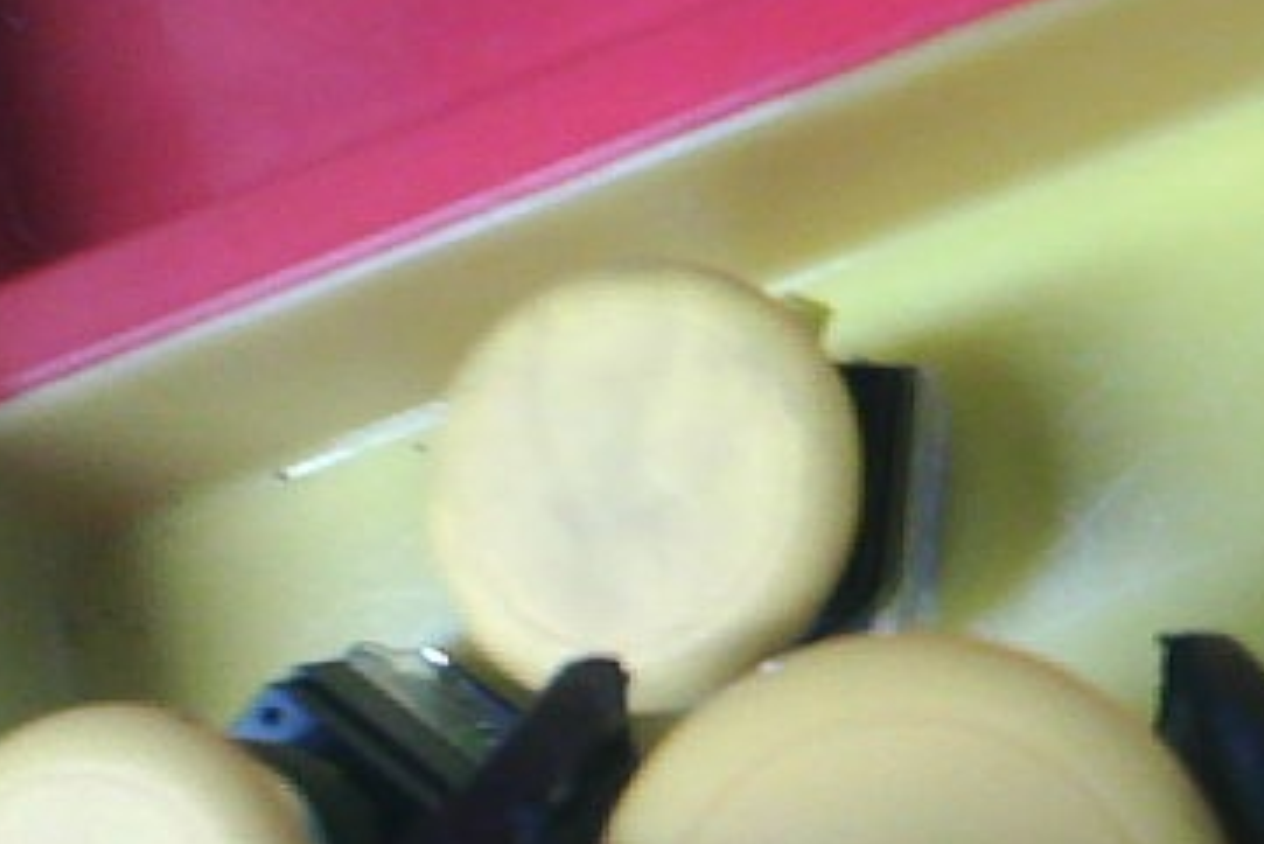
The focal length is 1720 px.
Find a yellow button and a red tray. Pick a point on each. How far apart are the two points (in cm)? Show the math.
Yellow button: at (642, 492), depth ≈ 14.2 cm
Red tray: at (68, 134), depth ≈ 24.5 cm
Difference in the image plane ≈ 10.3 cm
Depth difference = 24.5 − 14.2 = 10.3 cm
Distance = √(difference in the image plane² + depth difference²) = √(10.3² + 10.3²) = 14.6 cm
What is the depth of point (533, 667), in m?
0.14
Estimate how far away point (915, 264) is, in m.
0.22
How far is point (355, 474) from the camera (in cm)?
23.1
